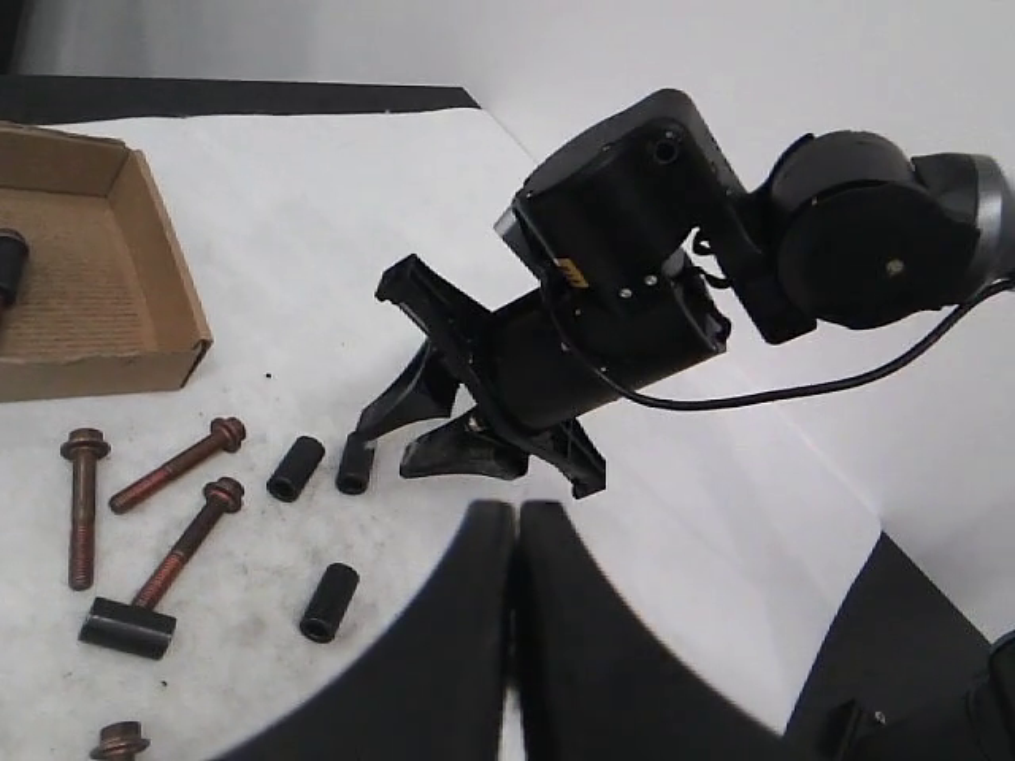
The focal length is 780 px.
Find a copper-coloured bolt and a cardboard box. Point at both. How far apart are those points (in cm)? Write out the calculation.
Copper-coloured bolt: pixel (224, 495), depth ≈ 38.4 cm
Cardboard box: pixel (107, 317), depth ≈ 42.9 cm
Gap in the image plane ≈ 11.9 cm
Depth gap = 42.9 − 38.4 = 4.5 cm
Total distance = √(gap in the image plane² + depth gap²) = √(11.9² + 4.5²) = 12.7 cm
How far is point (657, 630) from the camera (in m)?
0.496
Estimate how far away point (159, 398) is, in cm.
41.5
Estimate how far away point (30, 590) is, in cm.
32.5
